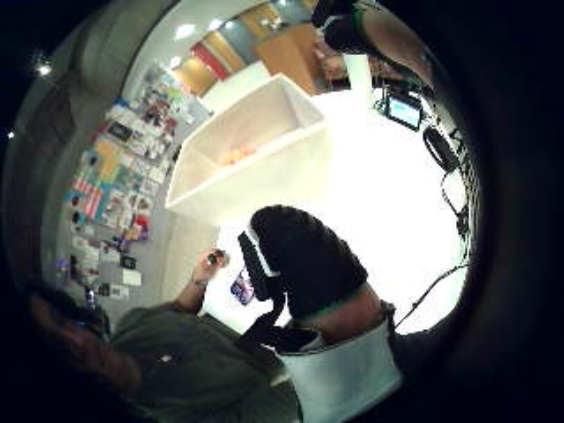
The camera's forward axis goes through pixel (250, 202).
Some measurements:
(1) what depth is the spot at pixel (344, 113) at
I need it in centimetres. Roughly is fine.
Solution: 37 centimetres
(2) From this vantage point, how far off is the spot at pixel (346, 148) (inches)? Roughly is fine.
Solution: 13 inches
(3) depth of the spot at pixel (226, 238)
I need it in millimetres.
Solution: 444 millimetres
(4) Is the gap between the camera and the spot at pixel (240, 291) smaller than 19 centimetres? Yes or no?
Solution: no
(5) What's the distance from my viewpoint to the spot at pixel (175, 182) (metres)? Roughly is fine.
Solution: 0.38 metres
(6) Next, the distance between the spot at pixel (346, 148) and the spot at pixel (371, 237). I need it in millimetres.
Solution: 254 millimetres
